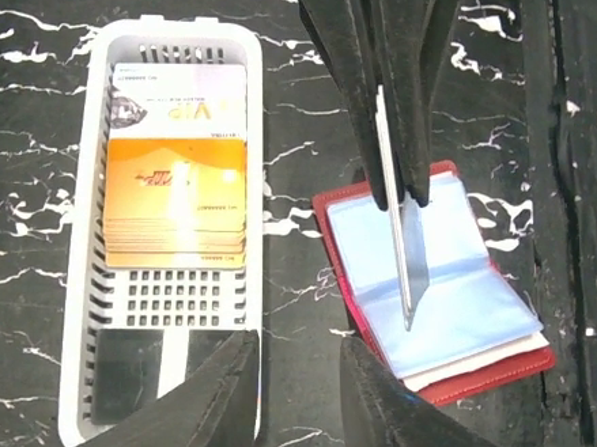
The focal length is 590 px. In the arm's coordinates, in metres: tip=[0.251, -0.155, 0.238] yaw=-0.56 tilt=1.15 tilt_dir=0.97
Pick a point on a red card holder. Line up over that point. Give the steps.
Red card holder: at (533, 362)
Spot straight below the gripper: (264, 405)
Error right in the picture ≈ 0.159 m
Error up in the picture ≈ 0.024 m
Picture right, in the arm's axes = (cos(yaw), sin(yaw)) = (cos(-0.56), sin(-0.56)) = (0.847, -0.531)
Picture up, in the arm's axes = (-sin(yaw), cos(yaw)) = (0.531, 0.847)
Move = error right × picture right + error up × picture up = 0.159 × (0.847, -0.531) + 0.024 × (0.531, 0.847) = (0.147, -0.064) m
Goal = tip + move = (0.251, -0.155) + (0.147, -0.064) = (0.398, -0.219) m
Length of the move = √(0.147² + (-0.064)²) = 0.160 m
Already lined up (within 0.02 m)? 0.160 ≥ 0.02, so no
